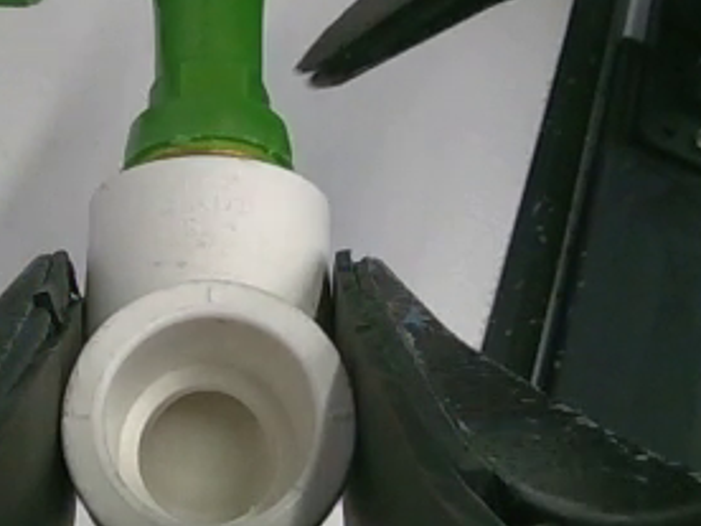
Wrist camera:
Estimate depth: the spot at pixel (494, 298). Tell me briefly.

The camera sees the spot at pixel (494, 298) at a depth of 430 millimeters.

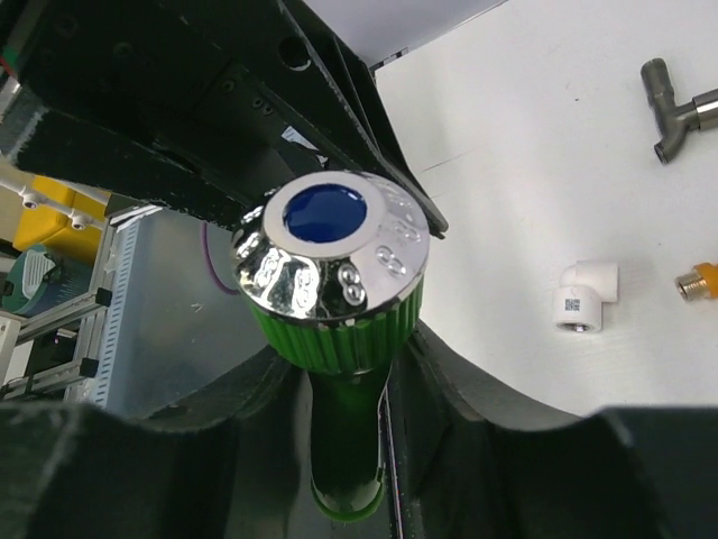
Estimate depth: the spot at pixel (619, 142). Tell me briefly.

The camera sees the spot at pixel (619, 142) at a depth of 407 millimeters.

